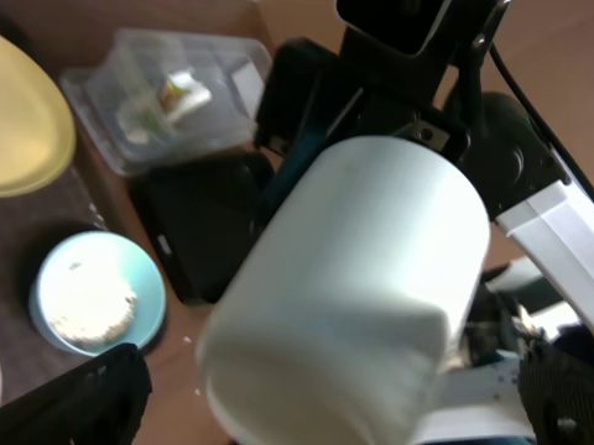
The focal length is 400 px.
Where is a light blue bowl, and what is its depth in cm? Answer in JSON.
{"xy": [93, 247], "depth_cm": 40.8}
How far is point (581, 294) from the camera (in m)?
0.28
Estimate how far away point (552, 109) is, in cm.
78.3
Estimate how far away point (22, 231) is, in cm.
37.6
